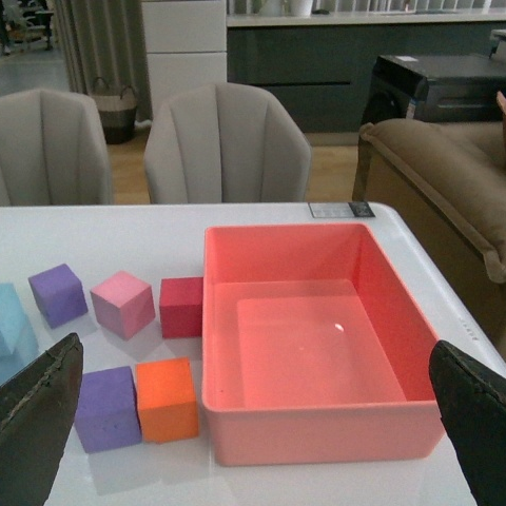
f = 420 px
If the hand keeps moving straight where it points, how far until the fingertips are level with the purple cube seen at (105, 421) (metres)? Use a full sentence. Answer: The forward distance from the fingertips along the gripper's axis to the purple cube seen at (105, 421) is 0.204m.
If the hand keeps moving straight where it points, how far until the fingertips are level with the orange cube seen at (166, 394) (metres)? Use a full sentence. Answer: The forward distance from the fingertips along the gripper's axis to the orange cube seen at (166, 394) is 0.228m.
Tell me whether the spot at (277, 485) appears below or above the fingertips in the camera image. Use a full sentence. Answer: The spot at (277, 485) appears below the fingertips in the camera image.
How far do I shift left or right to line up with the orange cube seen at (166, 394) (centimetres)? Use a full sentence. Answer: With respect to the gripper tips, the lateral displacement of the orange cube seen at (166, 394) is 6.6cm left.
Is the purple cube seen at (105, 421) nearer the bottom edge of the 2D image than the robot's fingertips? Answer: Yes.
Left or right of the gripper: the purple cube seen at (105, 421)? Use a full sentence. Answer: For alignment with the purple cube seen at (105, 421), the direction of travel is left.
